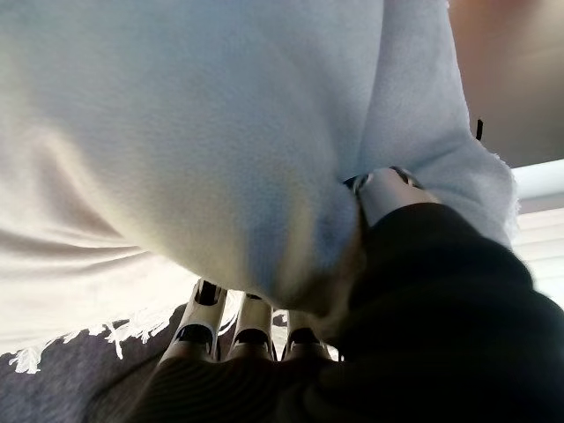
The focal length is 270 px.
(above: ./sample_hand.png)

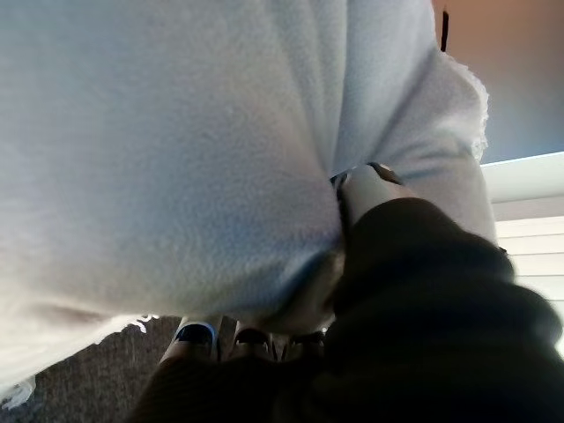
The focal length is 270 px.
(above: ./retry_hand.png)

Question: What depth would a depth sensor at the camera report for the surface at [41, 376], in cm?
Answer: Approx. 26.9 centimeters

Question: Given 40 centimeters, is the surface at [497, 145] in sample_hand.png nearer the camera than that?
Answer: No

